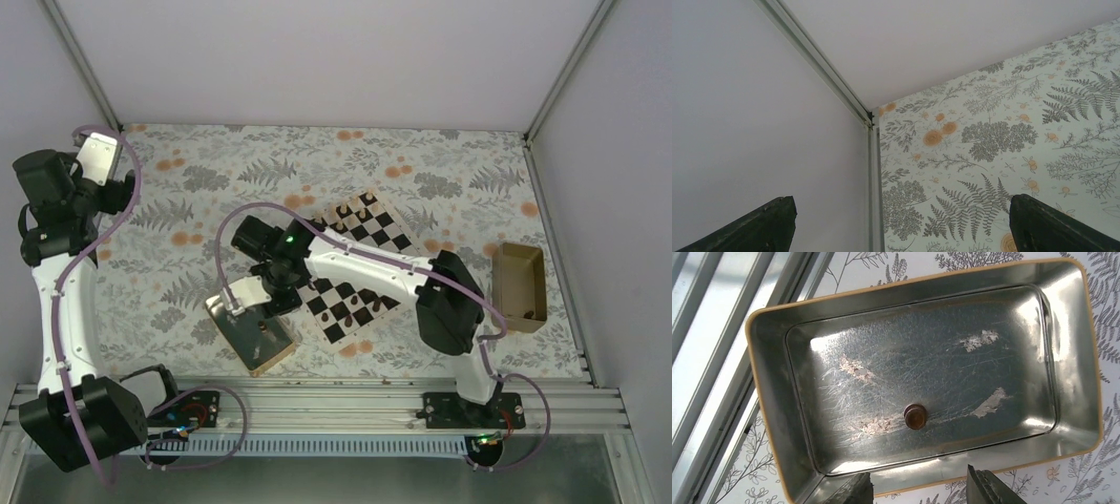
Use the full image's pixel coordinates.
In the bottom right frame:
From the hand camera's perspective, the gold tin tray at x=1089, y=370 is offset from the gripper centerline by 0.017 m up.
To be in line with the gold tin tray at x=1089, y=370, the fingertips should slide 0.106 m to the right.
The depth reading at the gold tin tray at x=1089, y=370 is 0.163 m.
